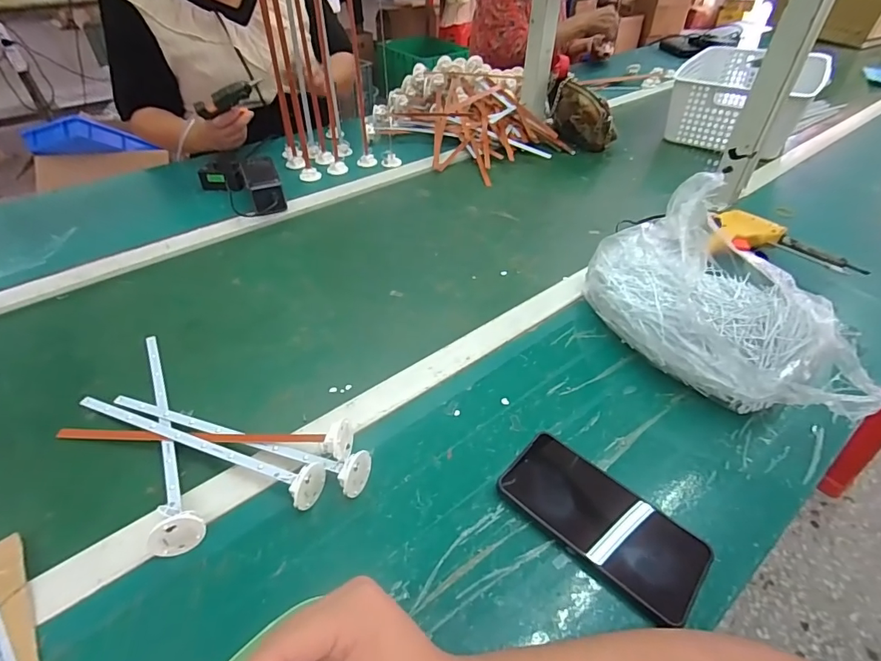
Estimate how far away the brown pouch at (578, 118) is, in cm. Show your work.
Edges: (575, 78), (575, 148)
Actual span across the line of sight ≈ 14.8 cm
Apparent span = 148 − 78 = 70 px
Focal length ≈ 460 px
Depth = focal length × actual span ÷ apparent span = 460 × 14.8 ÷ 70 = 97.3 cm
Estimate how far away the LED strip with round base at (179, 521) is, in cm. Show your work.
Edges: (154, 336), (157, 556)
Actual span across the line of sight ≈ 21.4 cm
Apparent span = √((157 − 154)² + (556 − 336)²) = 220 px
Depth = focal length × actual span ÷ apparent span = 460 × 21.4 ÷ 220 = 44.7 cm
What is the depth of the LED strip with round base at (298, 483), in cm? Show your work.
Edges: (82, 406), (325, 477)
Actual span across the line of sight ≈ 23.3 cm
Apparent span = √((325 − 82)² + (477 − 406)²) = 253 px
Depth = focal length × actual span ÷ apparent span = 460 × 23.3 ÷ 253 = 42.4 cm
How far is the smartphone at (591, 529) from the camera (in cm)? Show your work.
Edges: (519, 454), (694, 600)
Actual span across the line of sight ≈ 18.9 cm
Apparent span = √((694 − 519)² + (600 − 454)²) = 228 px
Depth = focal length × actual span ÷ apparent span = 460 × 18.9 ÷ 228 = 38.1 cm
